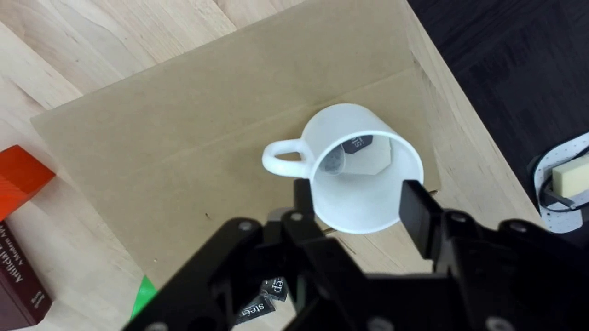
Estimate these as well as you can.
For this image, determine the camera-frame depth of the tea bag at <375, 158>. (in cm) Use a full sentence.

The tea bag at <375, 158> appears at a camera distance of 28.0cm.

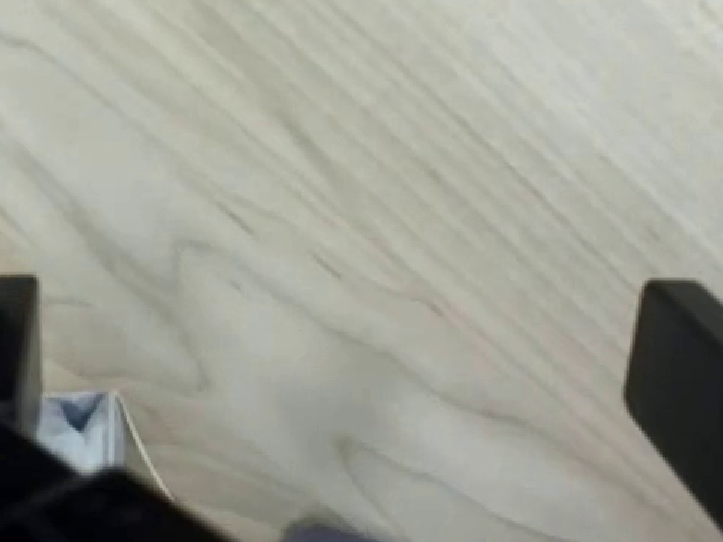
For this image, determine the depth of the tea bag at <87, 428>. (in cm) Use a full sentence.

The tea bag at <87, 428> appears at a camera distance of 19.3cm.

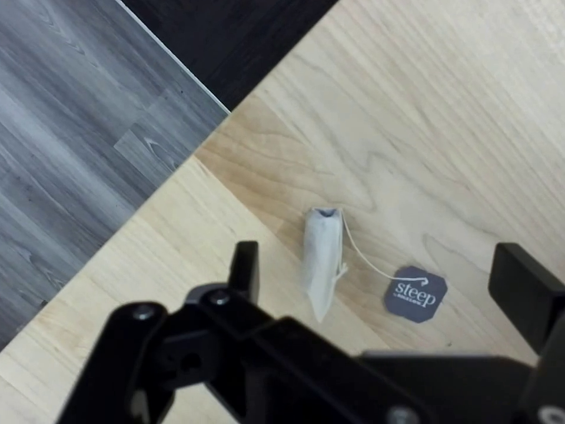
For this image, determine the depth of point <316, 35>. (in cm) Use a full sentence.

Point <316, 35> appears at a camera distance of 19.9cm.

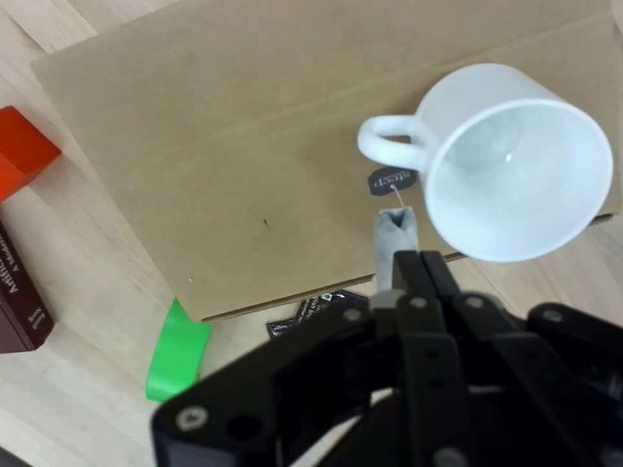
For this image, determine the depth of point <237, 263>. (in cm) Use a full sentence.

Point <237, 263> appears at a camera distance of 34.5cm.

